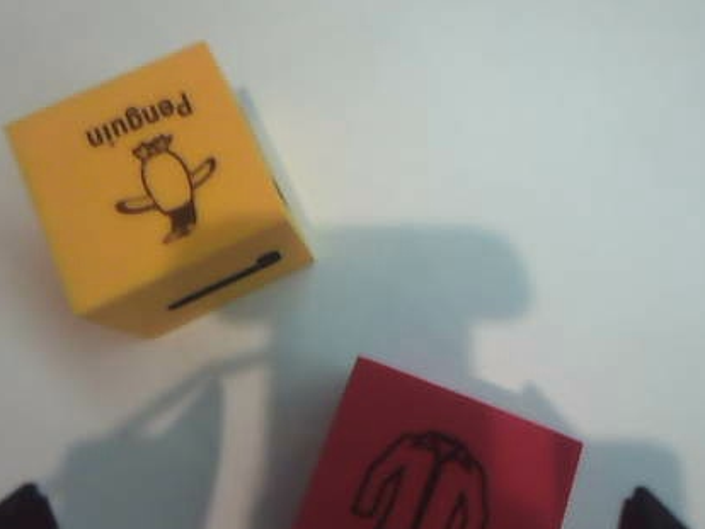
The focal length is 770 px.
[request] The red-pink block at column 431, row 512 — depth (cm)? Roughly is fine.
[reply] Close to 16 cm.
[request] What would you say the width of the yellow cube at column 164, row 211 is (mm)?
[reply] It's about 50 mm across.
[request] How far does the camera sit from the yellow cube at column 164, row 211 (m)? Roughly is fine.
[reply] 0.17 m.
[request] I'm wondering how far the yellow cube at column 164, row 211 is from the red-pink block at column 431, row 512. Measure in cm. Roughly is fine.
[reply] They're about 9 cm apart.
